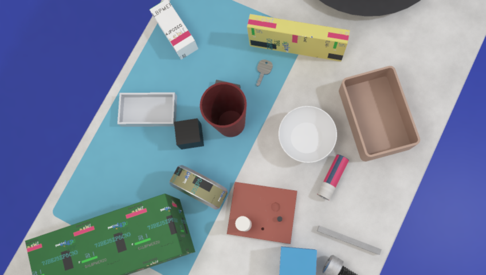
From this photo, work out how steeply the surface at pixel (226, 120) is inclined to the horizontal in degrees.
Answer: 0°.
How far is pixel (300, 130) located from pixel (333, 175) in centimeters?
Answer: 8.9 cm.
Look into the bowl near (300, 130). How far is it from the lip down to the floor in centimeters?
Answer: 2.8 cm.
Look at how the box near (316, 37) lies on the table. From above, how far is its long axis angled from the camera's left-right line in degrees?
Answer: 12°.
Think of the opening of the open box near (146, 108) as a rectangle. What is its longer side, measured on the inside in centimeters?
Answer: 8.6 cm.
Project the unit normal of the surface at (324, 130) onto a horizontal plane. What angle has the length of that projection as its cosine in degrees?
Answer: 41°.
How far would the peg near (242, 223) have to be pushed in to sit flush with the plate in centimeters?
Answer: 4.6 cm.
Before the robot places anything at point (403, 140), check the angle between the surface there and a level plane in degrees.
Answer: 0°.
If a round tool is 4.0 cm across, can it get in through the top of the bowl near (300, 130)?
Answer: Yes.
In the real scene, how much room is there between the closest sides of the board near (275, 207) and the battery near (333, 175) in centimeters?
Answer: 3.0 cm.
